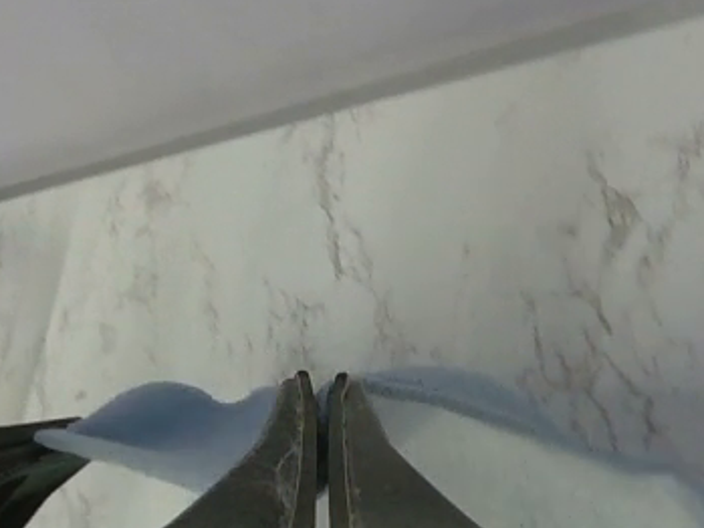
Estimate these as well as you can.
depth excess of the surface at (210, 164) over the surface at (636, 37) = 7 inches
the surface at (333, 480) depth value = 4 inches
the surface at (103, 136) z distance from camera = 23 inches
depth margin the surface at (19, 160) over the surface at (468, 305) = 13 inches
